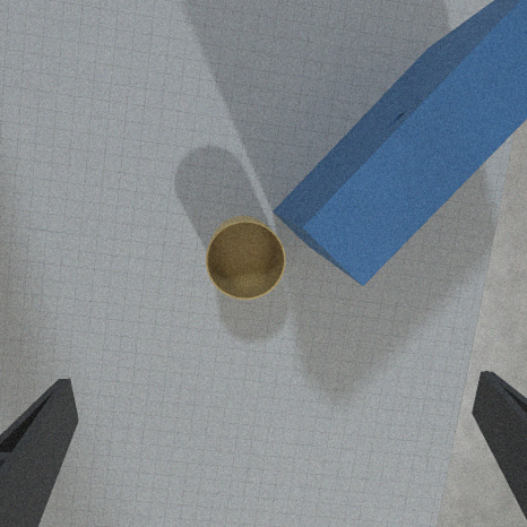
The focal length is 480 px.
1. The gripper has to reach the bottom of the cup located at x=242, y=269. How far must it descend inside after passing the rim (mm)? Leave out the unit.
53
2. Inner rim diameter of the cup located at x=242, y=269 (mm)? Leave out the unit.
47
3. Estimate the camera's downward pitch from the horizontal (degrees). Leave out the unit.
80
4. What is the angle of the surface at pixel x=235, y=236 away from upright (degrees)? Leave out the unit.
90
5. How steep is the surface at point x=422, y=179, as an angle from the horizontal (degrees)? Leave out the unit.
0
